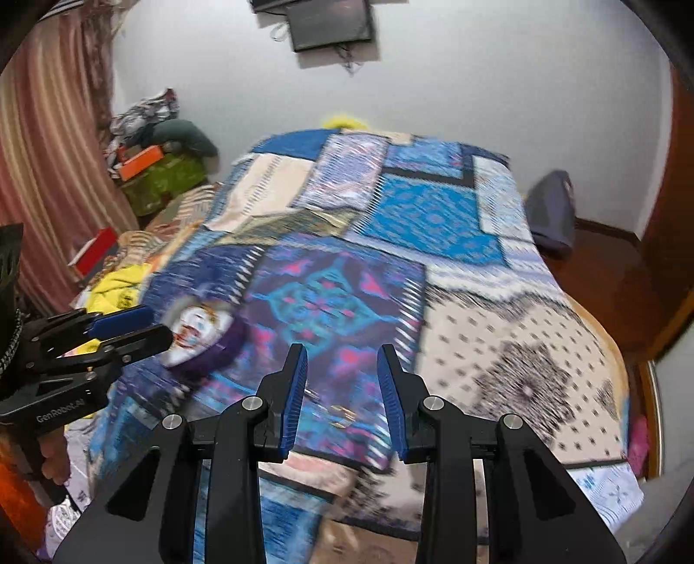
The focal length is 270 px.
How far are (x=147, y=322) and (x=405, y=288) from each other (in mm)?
252

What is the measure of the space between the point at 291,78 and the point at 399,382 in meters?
1.52

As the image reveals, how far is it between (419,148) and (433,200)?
0.20 metres

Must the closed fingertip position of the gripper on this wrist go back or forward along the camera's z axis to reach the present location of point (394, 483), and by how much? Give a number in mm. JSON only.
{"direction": "forward", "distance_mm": 26}

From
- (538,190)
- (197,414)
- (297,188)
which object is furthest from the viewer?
(538,190)

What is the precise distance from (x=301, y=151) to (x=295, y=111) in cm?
83.5

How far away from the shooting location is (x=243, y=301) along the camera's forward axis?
0.980 ft

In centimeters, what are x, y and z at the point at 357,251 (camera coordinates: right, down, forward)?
(2.4, -4.4, 33.6)

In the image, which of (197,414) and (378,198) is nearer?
(197,414)

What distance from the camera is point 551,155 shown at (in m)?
0.96

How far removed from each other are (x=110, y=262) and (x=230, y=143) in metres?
1.09

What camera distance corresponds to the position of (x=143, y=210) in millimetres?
1391

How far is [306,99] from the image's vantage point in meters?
1.16

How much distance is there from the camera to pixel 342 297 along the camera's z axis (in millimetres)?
277

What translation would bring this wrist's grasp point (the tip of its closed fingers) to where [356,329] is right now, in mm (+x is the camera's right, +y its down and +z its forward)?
(16, 3, 120)

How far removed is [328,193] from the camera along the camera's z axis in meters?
0.57

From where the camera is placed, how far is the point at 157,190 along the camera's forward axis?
1250 millimetres

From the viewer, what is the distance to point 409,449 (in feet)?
0.21

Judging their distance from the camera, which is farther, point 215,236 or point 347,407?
point 215,236

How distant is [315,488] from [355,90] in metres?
1.46

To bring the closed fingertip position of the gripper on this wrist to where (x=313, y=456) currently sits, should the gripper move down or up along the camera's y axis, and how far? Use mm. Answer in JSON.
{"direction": "down", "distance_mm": 101}

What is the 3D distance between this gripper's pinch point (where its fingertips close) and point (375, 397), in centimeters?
11.4

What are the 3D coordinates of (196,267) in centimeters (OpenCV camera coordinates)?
(-20.3, -2.8, 34.6)

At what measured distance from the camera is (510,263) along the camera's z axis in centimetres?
37.3

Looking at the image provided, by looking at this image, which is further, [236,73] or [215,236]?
[236,73]

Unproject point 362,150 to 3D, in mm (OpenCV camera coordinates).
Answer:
(63, -352, 630)

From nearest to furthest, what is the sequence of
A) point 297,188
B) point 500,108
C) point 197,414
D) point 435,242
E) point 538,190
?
point 197,414, point 435,242, point 297,188, point 500,108, point 538,190
